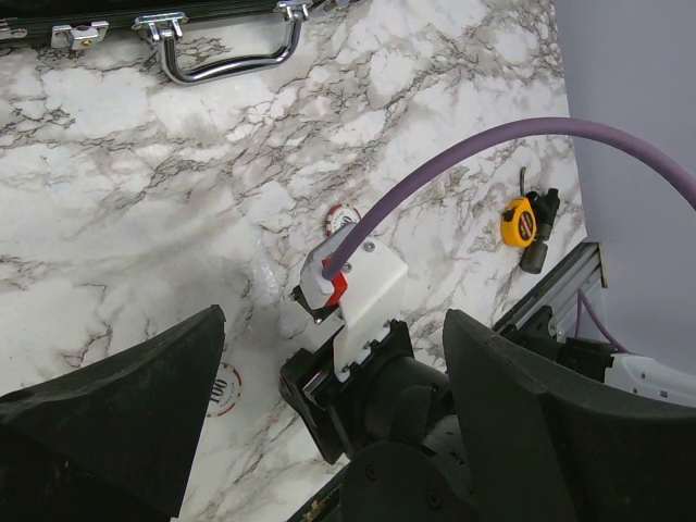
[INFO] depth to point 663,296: 727 mm
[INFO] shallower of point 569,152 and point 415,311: point 415,311
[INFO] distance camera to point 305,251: 370 mm
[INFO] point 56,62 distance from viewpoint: 250 mm
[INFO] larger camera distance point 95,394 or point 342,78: point 342,78
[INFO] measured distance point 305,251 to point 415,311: 159 mm
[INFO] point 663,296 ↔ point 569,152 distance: 303 mm
